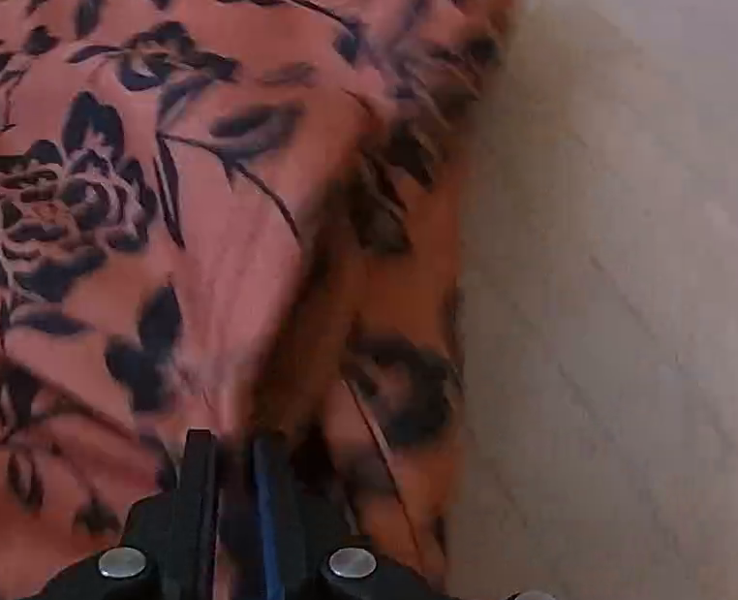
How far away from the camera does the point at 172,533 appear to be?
83 mm

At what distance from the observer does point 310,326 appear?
128 mm

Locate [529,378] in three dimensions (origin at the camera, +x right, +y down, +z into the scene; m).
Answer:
(0.038, 0.018, 0.137)

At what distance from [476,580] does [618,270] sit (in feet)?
0.28

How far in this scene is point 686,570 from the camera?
112 millimetres

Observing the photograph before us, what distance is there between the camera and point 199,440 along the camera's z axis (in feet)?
0.36

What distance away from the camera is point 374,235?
0.15 m

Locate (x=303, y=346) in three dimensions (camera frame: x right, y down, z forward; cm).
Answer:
(-1.4, 1.0, 12.6)

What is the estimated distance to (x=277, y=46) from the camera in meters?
0.17

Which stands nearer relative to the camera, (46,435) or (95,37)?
(46,435)

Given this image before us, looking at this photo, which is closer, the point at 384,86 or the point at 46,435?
the point at 46,435

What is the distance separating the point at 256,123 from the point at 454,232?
58 mm

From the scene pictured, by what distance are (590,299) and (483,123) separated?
67 millimetres

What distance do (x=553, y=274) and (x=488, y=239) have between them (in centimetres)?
2.0

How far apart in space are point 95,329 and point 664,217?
0.522 ft

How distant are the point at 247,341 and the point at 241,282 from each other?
0.01 meters

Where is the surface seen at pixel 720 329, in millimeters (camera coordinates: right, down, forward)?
(96, 8, 140)

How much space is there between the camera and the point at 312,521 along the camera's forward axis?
9.0cm

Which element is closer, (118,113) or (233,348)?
(233,348)

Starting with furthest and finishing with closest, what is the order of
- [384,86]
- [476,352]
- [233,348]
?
[384,86]
[476,352]
[233,348]

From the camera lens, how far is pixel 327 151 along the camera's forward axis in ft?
0.44

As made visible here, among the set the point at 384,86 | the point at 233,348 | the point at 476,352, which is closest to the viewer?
the point at 233,348

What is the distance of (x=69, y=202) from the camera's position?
0.15m
